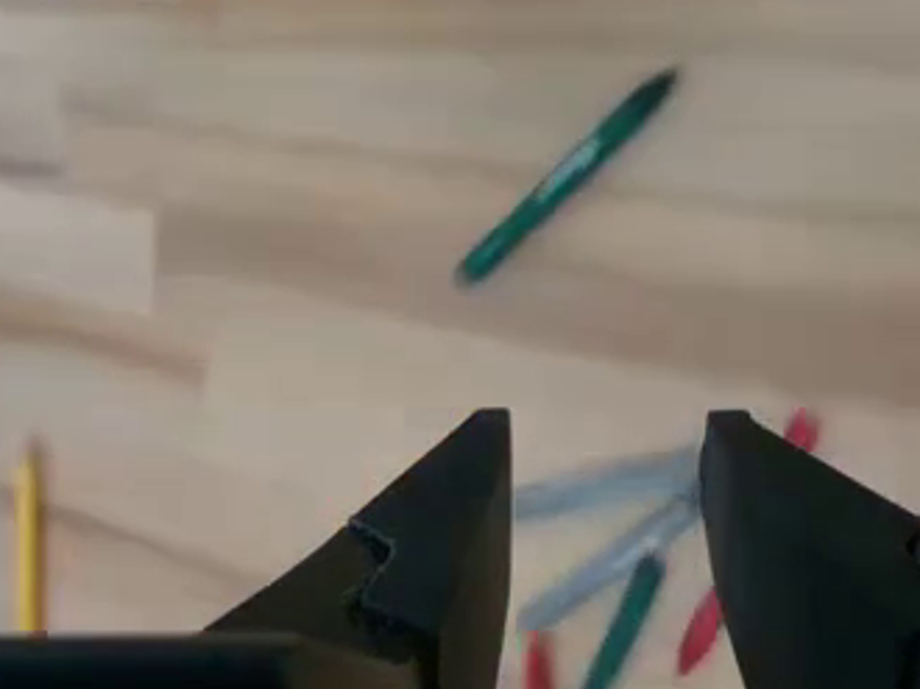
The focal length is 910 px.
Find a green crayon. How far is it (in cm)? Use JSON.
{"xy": [572, 179], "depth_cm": 26.1}
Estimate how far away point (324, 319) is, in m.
0.310
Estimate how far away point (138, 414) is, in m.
0.358
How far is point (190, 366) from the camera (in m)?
0.342
